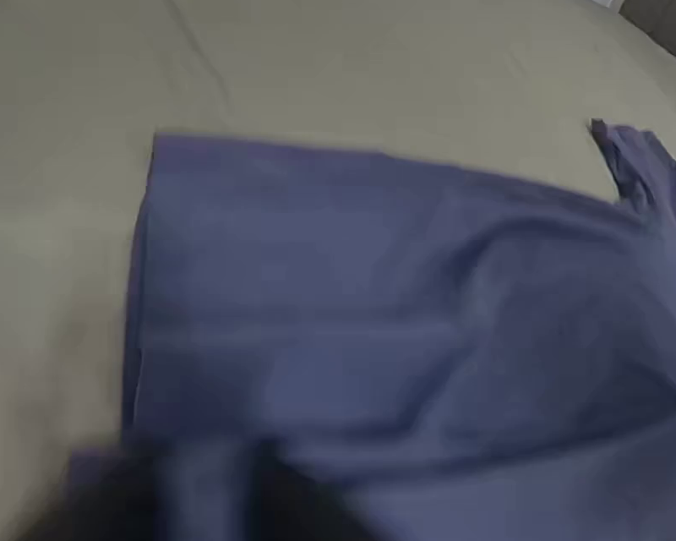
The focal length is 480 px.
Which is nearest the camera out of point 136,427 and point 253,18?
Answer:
point 136,427
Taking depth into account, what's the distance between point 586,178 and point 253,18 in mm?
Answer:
339 millimetres
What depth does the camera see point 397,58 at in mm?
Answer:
415 millimetres
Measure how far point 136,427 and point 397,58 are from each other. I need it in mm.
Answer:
378 millimetres
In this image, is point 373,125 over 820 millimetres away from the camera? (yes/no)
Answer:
no
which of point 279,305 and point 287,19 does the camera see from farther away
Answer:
point 287,19
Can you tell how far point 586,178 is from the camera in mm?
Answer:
421 millimetres
